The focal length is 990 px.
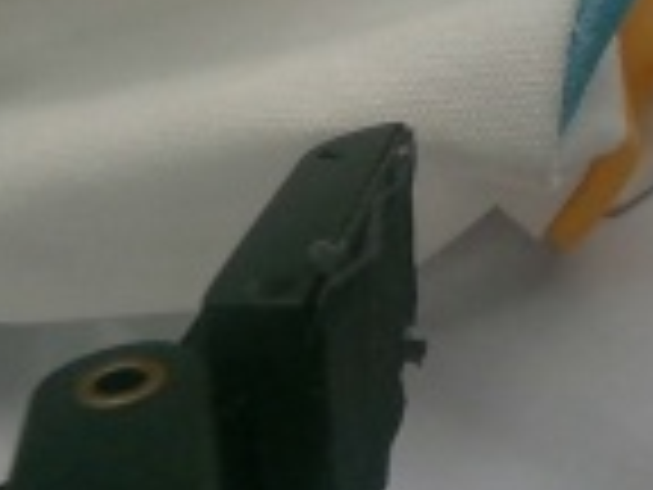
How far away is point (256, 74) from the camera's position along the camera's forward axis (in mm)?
138

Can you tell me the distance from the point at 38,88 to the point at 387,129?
0.077 metres

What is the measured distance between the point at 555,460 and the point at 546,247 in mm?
41

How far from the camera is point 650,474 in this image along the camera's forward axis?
0.490ft

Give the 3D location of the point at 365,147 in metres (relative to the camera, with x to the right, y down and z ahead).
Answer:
(0.004, -0.010, 0.098)

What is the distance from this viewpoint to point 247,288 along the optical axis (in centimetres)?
7.6

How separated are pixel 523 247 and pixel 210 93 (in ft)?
0.228

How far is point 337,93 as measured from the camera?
129 millimetres

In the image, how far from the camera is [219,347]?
2.97 inches

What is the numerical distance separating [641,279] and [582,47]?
55mm

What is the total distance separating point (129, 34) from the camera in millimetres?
156

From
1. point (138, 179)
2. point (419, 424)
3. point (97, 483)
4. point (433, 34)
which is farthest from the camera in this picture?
point (419, 424)

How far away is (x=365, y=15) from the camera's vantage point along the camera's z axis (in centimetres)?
13.3

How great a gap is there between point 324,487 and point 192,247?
0.084 m

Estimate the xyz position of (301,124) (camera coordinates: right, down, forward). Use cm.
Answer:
(-0.3, -1.6, 13.2)

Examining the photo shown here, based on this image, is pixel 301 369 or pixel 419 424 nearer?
pixel 301 369

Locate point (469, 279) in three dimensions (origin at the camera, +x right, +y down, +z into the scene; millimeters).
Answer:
(26, 6, 182)

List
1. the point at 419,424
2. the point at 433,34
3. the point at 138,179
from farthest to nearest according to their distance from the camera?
the point at 419,424 → the point at 138,179 → the point at 433,34

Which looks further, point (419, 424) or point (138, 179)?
point (419, 424)

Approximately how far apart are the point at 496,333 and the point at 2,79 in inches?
3.47

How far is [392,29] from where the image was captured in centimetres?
12.9

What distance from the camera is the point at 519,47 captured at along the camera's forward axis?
0.417 feet
